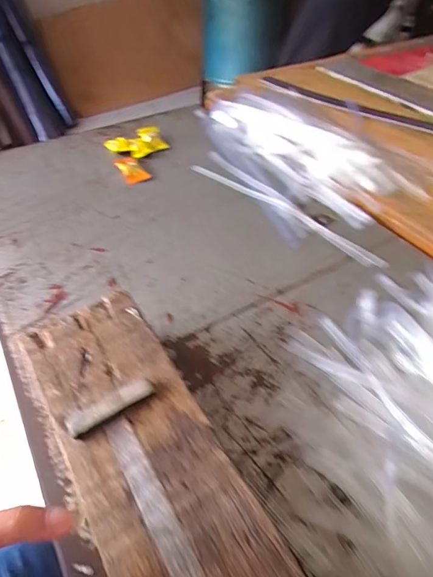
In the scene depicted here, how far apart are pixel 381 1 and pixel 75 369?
94.2cm

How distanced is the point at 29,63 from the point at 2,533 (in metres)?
2.644

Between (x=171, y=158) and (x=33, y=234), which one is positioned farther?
(x=171, y=158)

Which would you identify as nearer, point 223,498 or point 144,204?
point 223,498

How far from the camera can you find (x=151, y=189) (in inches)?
17.25

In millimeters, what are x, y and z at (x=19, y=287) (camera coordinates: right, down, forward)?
(-168, -1, 336)

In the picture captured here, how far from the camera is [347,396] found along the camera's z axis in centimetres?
25.3

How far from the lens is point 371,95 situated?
0.595 metres

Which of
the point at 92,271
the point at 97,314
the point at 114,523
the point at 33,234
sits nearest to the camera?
the point at 114,523

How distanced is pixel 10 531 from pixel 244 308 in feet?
0.708

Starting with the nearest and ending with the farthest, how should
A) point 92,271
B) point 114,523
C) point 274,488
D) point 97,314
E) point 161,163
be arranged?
point 114,523 < point 274,488 < point 97,314 < point 92,271 < point 161,163

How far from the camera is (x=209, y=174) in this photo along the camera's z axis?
17.98 inches

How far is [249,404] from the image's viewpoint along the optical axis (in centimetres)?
25.8

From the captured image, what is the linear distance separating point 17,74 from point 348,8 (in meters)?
2.106

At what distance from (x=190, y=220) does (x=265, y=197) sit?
85 mm

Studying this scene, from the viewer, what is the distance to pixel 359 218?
1.274 feet

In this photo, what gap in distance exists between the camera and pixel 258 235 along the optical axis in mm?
373

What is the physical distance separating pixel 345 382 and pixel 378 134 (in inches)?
14.33

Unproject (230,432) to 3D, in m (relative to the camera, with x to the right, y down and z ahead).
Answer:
(0.009, 0.090, 0.246)

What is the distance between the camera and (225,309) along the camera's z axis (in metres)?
0.315

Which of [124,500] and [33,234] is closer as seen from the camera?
[124,500]

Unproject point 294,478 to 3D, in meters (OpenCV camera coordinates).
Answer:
(0.044, 0.108, 0.225)

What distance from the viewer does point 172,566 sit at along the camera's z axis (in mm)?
158
